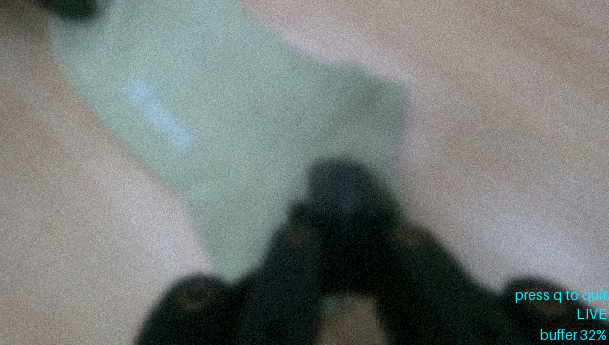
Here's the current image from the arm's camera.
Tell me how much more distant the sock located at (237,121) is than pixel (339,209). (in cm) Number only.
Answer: 5.1
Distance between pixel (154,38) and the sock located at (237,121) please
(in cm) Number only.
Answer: 6.1
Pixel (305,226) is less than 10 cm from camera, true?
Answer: Yes
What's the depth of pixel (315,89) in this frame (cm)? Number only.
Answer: 12.8
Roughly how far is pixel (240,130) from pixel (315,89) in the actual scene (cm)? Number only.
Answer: 3.5
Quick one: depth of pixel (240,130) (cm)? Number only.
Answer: 12.5
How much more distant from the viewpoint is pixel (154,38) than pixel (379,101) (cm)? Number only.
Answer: 2.1
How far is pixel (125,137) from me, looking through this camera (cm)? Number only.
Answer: 12.8
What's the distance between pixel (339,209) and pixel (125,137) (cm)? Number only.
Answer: 10.1
